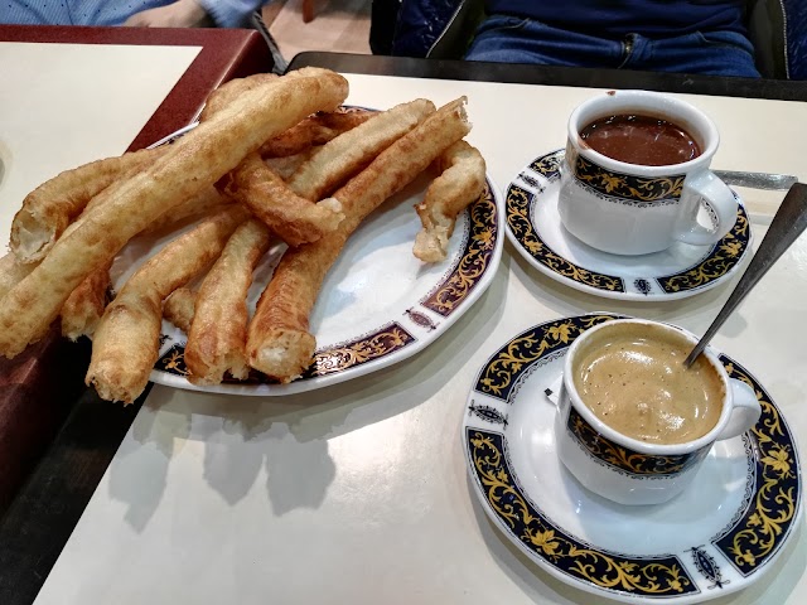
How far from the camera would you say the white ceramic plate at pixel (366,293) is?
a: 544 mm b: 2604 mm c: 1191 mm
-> a
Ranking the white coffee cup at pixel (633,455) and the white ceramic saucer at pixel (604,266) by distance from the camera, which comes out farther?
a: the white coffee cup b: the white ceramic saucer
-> b
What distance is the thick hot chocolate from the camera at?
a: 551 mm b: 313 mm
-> a
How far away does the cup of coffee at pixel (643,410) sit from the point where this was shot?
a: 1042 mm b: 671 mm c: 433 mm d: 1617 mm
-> c
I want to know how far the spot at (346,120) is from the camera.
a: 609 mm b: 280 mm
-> a
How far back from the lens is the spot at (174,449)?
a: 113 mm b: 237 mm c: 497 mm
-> c
